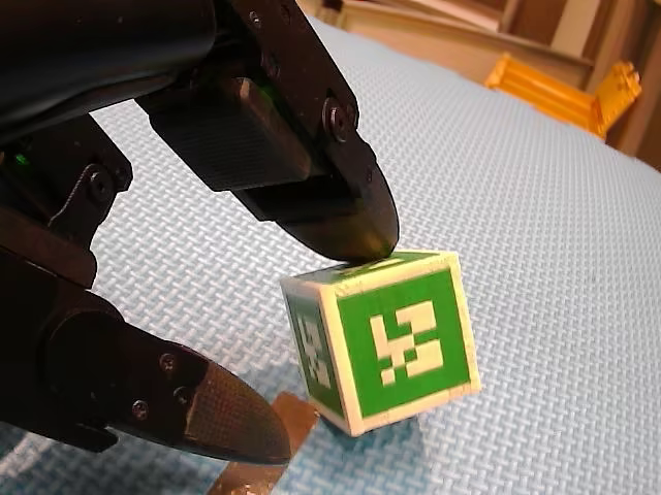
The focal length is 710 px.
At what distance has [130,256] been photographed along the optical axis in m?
0.229

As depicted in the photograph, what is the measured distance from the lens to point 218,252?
0.782 feet

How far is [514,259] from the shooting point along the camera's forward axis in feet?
0.903

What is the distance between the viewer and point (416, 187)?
11.92 inches

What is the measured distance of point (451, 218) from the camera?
28.9cm
